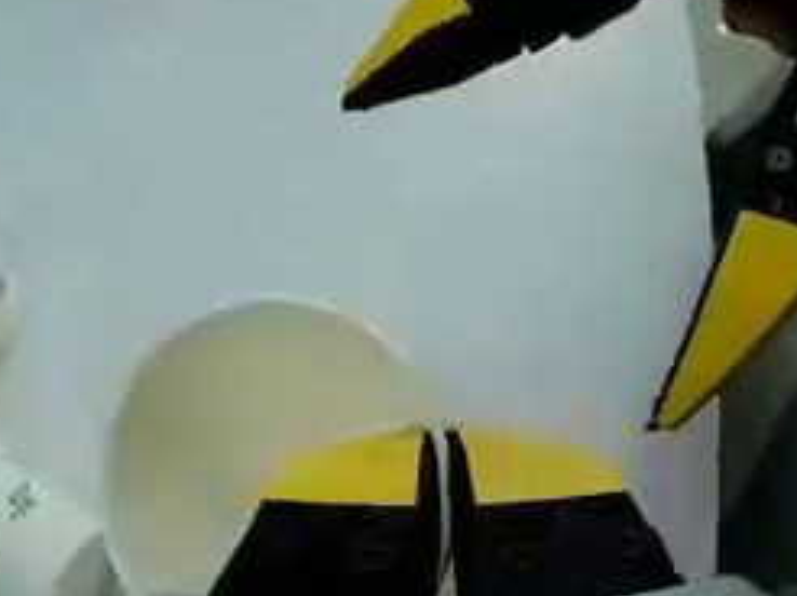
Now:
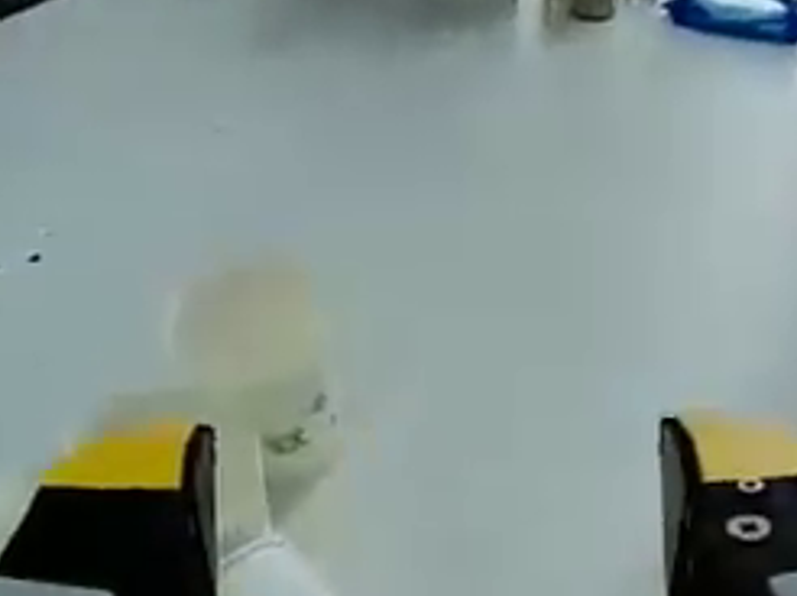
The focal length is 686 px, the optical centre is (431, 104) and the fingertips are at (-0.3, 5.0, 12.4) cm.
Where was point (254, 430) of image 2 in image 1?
out of view
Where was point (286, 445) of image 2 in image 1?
out of view
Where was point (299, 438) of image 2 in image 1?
out of view
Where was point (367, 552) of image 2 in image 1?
[44, 402]
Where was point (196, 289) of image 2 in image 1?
out of view
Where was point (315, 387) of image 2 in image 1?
out of view
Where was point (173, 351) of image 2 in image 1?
out of view
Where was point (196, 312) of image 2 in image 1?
out of view
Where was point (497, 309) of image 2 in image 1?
[155, 151]
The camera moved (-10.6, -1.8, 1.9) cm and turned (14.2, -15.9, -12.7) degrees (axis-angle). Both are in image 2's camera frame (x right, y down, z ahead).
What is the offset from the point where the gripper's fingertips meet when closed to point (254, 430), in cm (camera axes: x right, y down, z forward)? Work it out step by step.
Match in image 1: out of view, so can't triangulate
Depth ≈ 24.3 cm
Right of the camera ≈ -7.0 cm
Down from the camera ≈ 12.9 cm
From the fingertips = (right, down, depth) - fingertips = (-7.0, 12.9, 24.3) - (-0.3, 5.0, 12.4) = (-6.7, 7.9, 11.9) cm
Between the fingers? no
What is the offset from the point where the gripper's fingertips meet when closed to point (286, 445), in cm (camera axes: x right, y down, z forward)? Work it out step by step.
Match in image 1: out of view, so can't triangulate
Depth ≈ 25.5 cm
Right of the camera ≈ -6.0 cm
Down from the camera ≈ 14.1 cm
From the fingertips = (right, down, depth) - fingertips = (-6.0, 14.1, 25.5) - (-0.3, 5.0, 12.4) = (-5.7, 9.1, 13.1) cm
Between the fingers? no
